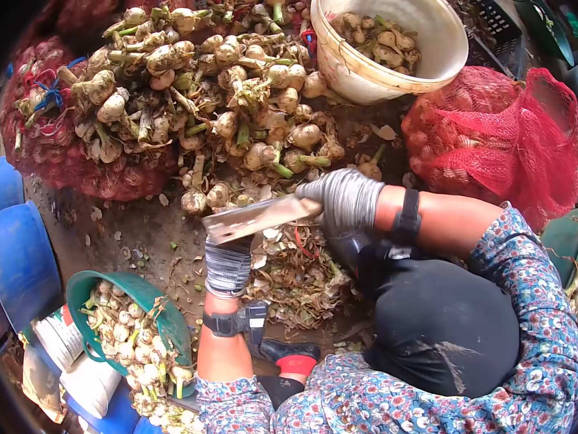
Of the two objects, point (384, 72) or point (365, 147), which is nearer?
point (384, 72)

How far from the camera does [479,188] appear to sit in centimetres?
29.1

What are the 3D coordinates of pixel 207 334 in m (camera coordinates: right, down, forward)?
(-0.125, 0.175, 0.283)

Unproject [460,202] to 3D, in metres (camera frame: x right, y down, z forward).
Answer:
(0.223, -0.020, 0.226)

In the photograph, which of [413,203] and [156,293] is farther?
[156,293]

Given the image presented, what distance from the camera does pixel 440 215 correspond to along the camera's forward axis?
0.233m

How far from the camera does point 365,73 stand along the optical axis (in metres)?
0.247

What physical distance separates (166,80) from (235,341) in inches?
17.35

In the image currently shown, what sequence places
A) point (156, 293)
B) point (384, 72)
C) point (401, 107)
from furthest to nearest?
point (156, 293), point (401, 107), point (384, 72)

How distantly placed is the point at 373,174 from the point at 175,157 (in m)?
0.451

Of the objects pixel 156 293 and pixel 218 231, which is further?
pixel 156 293

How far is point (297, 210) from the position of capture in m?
0.306

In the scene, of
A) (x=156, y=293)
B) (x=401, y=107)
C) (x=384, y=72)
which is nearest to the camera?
(x=384, y=72)

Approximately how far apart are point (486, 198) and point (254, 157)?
0.470m

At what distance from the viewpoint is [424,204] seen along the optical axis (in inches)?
9.73

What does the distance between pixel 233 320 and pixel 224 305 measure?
0.087 ft

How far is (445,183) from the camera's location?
1.076ft

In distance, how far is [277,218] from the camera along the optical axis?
0.952 ft

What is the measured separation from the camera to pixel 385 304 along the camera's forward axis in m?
0.249

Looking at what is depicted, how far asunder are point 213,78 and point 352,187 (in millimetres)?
368

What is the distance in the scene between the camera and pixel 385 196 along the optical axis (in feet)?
0.902

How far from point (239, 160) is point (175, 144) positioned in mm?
159

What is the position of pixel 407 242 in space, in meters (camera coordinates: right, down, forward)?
(0.168, 0.036, 0.282)
